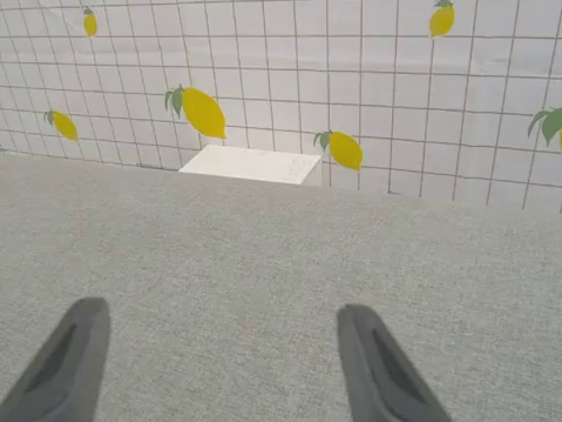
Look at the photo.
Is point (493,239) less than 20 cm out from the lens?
no
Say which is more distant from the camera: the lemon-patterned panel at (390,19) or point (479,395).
the lemon-patterned panel at (390,19)
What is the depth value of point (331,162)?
98.0 cm
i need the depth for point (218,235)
37.6 cm
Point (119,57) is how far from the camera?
102.6 cm
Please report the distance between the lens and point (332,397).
25.1 cm
